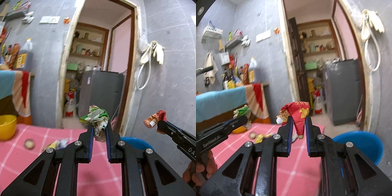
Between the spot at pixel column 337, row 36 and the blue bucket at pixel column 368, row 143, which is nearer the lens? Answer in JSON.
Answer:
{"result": "blue bucket at pixel column 368, row 143"}
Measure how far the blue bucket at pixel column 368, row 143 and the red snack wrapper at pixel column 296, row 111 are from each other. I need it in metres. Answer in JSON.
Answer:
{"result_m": 0.437}
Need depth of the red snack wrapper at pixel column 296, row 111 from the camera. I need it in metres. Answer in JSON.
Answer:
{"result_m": 0.124}
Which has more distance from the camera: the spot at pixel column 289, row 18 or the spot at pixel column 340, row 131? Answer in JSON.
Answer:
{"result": "spot at pixel column 289, row 18"}
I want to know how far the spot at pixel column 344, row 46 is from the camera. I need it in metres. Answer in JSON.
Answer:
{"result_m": 1.421}
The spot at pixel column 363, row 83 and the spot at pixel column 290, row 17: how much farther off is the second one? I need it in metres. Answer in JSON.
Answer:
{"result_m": 0.829}
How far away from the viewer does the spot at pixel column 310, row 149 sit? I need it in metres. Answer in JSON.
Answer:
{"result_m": 0.067}
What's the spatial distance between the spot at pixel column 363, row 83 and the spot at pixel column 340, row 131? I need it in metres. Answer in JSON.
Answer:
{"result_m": 0.659}
